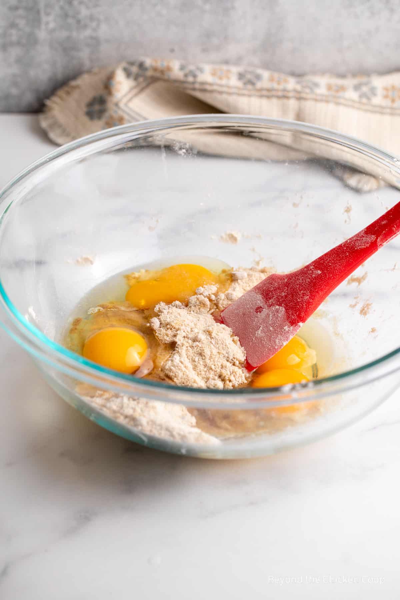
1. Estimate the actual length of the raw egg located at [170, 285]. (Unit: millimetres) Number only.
54
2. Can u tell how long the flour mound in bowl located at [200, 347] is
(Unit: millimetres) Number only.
58
